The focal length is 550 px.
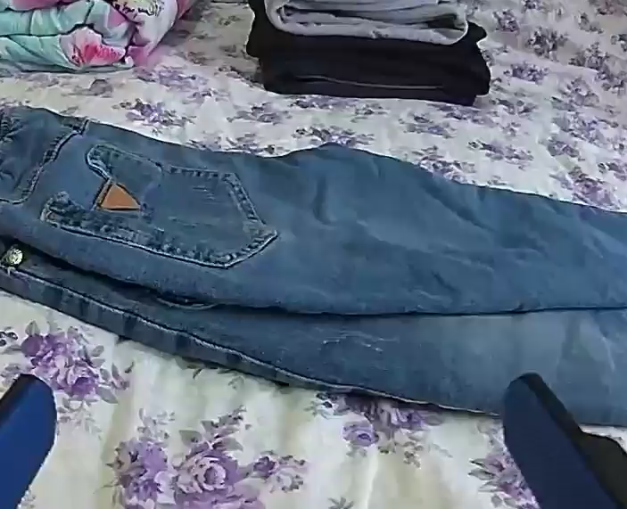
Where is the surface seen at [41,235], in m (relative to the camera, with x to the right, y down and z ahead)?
(-0.133, -0.008, 0.245)

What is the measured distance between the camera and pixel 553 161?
1.665 feet

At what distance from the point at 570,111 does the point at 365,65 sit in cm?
29.4

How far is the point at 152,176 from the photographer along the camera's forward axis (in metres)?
0.337

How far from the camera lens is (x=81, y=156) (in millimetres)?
315

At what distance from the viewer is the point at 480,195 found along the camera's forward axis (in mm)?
394

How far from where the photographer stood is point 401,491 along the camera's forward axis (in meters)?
0.208

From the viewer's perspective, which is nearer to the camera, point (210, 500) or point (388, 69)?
point (210, 500)

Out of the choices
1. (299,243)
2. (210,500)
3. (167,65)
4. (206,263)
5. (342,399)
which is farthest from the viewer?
(167,65)

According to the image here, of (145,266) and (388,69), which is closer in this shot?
(145,266)

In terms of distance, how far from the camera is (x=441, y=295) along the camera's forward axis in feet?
0.942

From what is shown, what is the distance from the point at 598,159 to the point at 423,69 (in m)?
0.219

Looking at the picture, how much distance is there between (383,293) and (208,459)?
0.412 ft

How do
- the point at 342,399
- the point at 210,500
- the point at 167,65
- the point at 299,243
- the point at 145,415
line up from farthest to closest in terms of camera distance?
the point at 167,65 → the point at 299,243 → the point at 342,399 → the point at 145,415 → the point at 210,500

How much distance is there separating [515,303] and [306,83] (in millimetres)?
360

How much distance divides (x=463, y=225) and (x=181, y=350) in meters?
0.212

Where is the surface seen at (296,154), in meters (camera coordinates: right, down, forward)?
(-0.011, -0.069, 0.373)

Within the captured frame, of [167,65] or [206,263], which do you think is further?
[167,65]

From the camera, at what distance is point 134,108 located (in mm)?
444

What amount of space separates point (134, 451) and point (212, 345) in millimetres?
63

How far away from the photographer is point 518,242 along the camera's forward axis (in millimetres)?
349

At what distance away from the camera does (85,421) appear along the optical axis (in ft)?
0.673

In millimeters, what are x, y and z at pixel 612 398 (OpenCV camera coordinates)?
(153, 74, 242)
